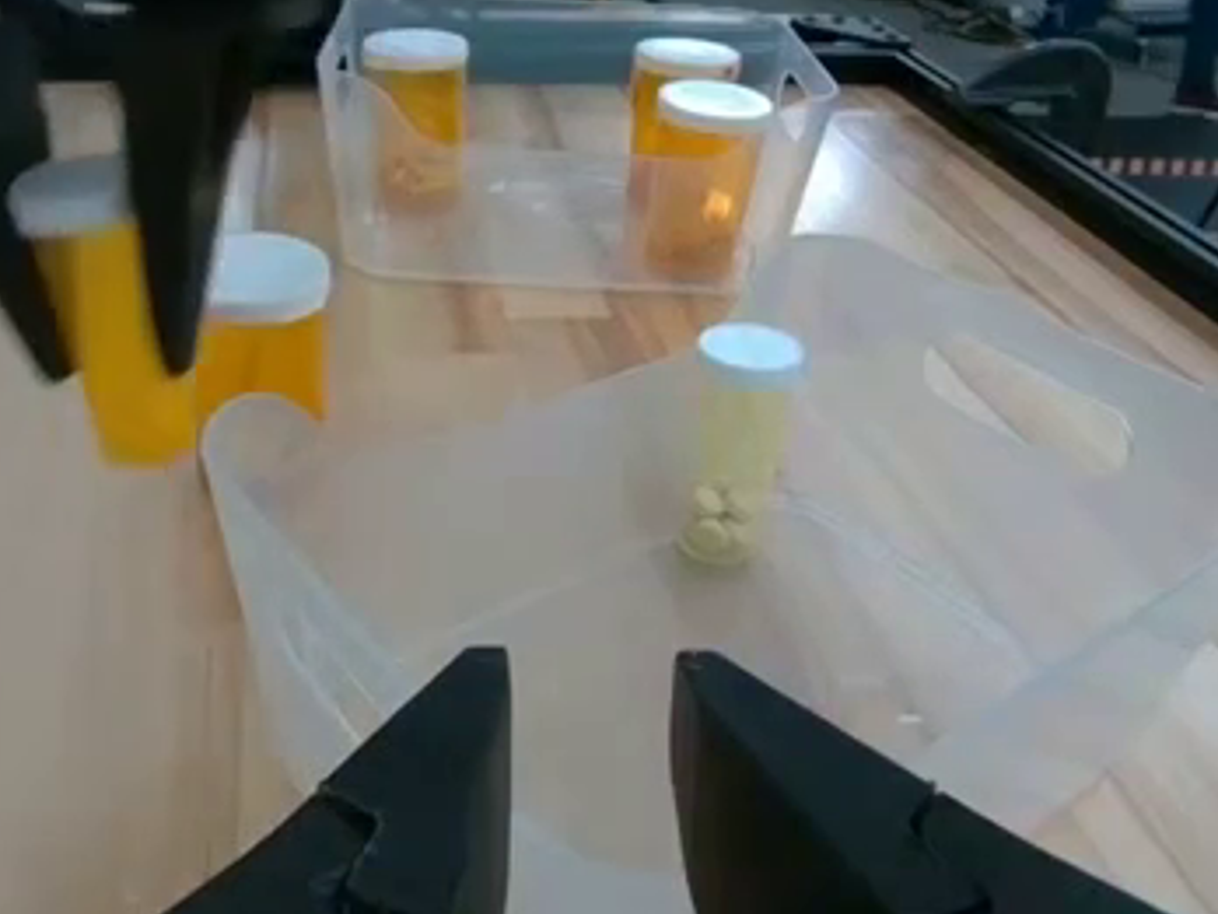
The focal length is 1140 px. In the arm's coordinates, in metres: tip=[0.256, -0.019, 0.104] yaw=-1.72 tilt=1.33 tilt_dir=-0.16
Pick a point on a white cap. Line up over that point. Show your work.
White cap: pixel (267, 274)
Spot straight below the gripper: below the image
Offset right in the image ≈ -0.070 m
Offset up in the image ≈ 0.213 m
Image right, in the arm's axes = (cos(yaw), sin(yaw)) = (cos(-1.72), sin(-1.72)) = (-0.149, -0.989)
Image up, in the arm's axes = (-sin(yaw), cos(yaw)) = (0.989, -0.149)
Move = offset right × image right + offset up × image up = -0.070 × (-0.149, -0.989) + 0.213 × (0.989, -0.149) = (0.221, 0.037) m
Goal = tip + move = (0.256, -0.019) + (0.221, 0.037) = (0.477, 0.018) m
Length of the move = √(0.221² + 0.037²) = 0.224 m
Lined up before the move (within 0.02 m)? 0.224 ≥ 0.02, so no
